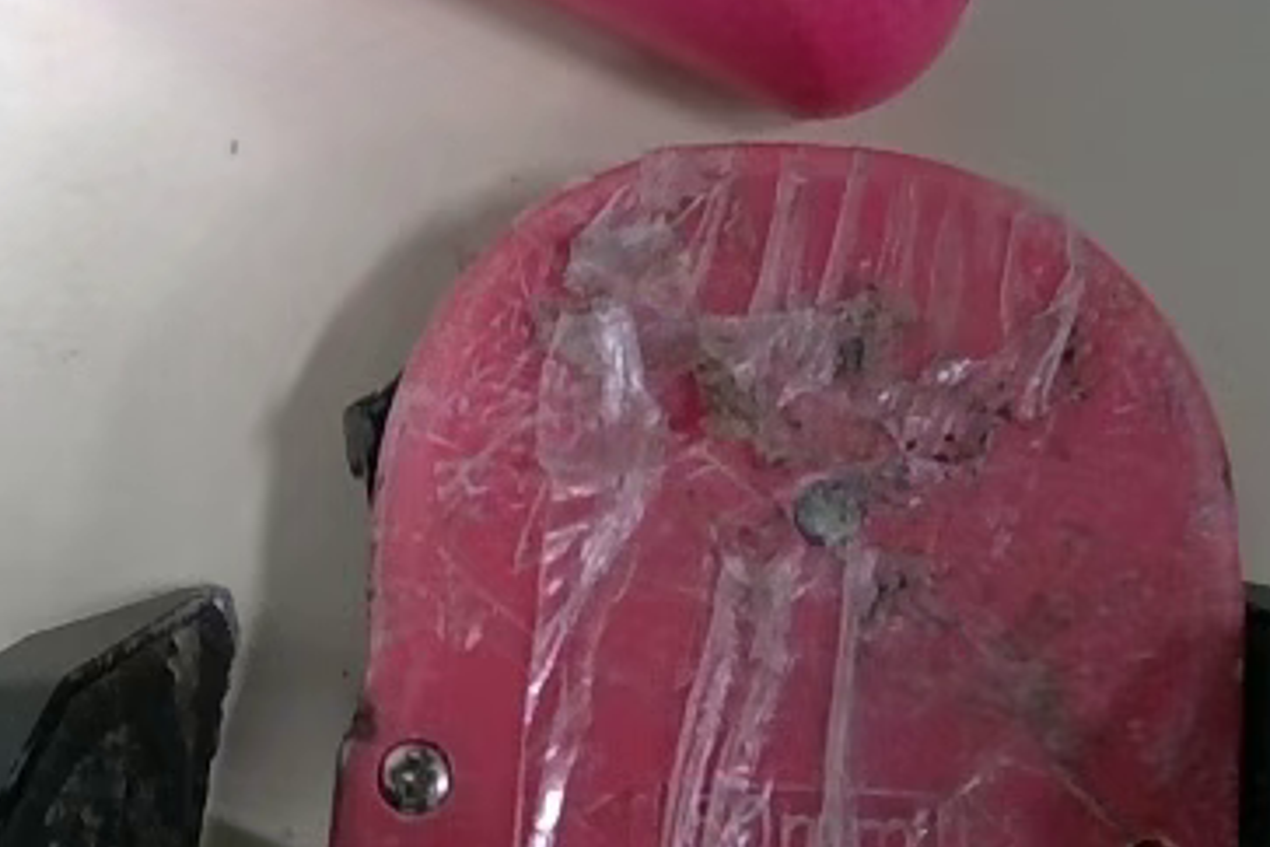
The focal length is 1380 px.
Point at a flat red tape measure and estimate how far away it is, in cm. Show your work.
Position in the image: (799, 561)
Edge pixels: (371, 546), (1242, 587)
Size in the image = √((1242 − 371)² + (587 − 546)²) = 872 px
True size ≈ 5.5 cm
Depth = focal length × true size / size in the image = 1380 × 5.5 / 872 = 8.7 cm
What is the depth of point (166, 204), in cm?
10.7
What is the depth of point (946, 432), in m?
0.09
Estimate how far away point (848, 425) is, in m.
0.09
